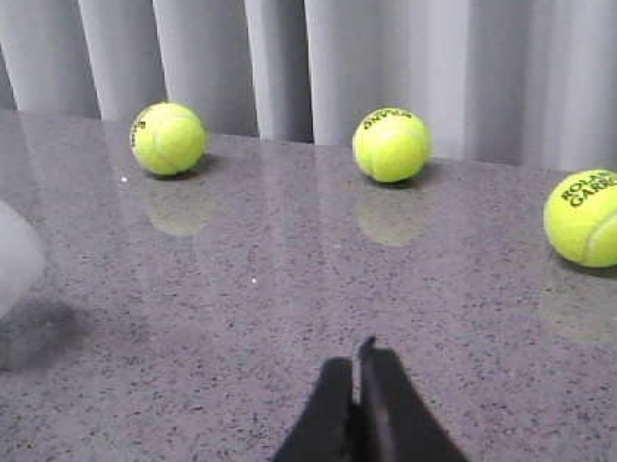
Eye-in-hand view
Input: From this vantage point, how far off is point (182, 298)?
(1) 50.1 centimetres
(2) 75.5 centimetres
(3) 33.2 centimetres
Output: 1
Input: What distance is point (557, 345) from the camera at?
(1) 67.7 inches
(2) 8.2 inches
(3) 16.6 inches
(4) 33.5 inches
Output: 3
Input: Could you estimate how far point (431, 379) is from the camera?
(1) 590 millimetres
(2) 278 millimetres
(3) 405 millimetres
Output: 3
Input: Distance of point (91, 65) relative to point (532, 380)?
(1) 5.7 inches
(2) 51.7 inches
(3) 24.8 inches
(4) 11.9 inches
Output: 3
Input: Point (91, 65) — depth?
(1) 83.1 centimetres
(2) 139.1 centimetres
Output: 1
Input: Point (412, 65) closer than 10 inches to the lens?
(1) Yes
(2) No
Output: 2
